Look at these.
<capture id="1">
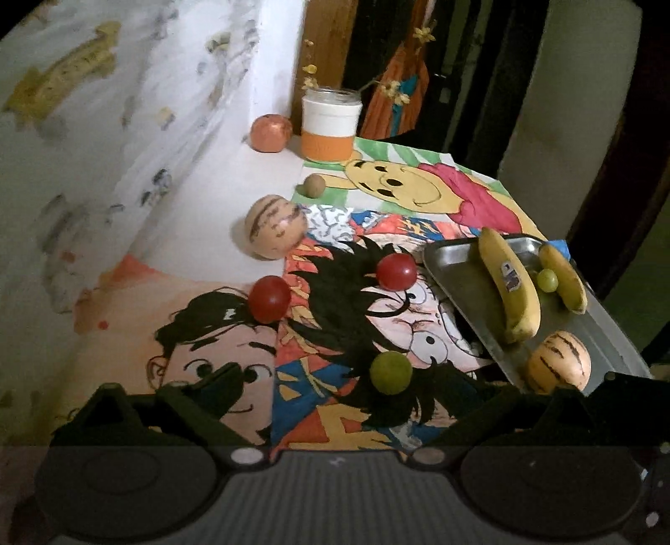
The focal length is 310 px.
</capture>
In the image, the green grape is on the right.
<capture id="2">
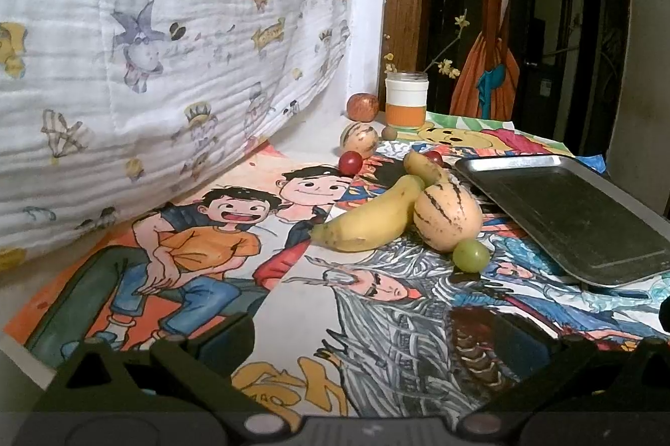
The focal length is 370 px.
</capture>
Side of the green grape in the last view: right.
